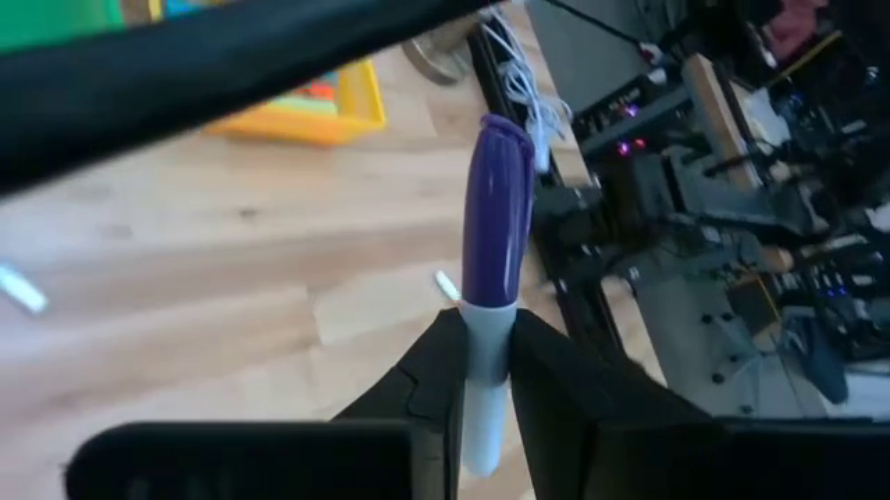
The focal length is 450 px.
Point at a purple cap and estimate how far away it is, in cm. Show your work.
Location: (502, 167)
Edges: (465, 207), (530, 216)
Size in pixels = sqrt((530 - 465)^2 + (216 - 207)^2) = 66 px
Real size ≈ 1.3 cm
Distance from the camera = focal length * real size / size in pixels = 450 * 1.3 / 66 = 8.9 cm
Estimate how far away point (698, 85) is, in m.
1.576
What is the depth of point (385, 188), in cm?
40.6
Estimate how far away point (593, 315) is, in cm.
52.3
